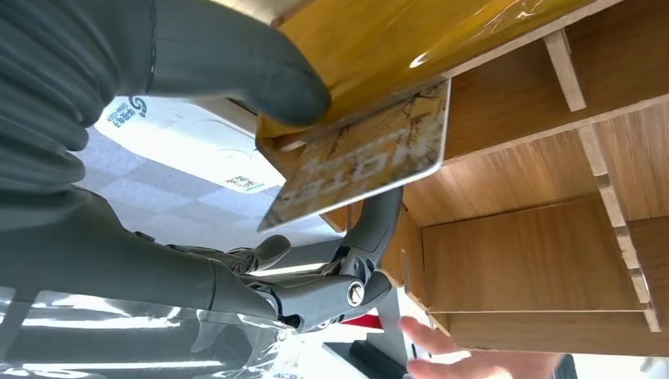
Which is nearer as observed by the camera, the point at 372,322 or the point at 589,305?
the point at 589,305

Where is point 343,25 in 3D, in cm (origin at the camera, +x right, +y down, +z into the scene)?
(0.3, -6.1, 13.3)

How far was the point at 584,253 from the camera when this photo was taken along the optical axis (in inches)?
6.75

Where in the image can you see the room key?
[363,157]

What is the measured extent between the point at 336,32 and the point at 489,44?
0.061 meters

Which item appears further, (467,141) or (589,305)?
(589,305)

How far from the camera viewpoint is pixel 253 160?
24.5cm

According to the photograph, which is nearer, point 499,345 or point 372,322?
point 499,345

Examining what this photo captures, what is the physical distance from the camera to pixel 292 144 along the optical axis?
13.7 centimetres

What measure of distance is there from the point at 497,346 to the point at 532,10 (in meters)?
0.181

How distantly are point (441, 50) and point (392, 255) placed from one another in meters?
0.123

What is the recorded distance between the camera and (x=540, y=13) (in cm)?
8.5

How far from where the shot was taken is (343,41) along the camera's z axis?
0.130 metres

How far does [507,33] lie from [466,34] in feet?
0.035

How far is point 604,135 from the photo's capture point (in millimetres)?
152

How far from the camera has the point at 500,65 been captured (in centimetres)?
12.2

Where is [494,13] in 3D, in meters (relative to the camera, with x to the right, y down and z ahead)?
(0.041, -0.045, 0.092)

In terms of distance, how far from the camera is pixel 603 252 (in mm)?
167

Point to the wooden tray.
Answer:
(516, 169)
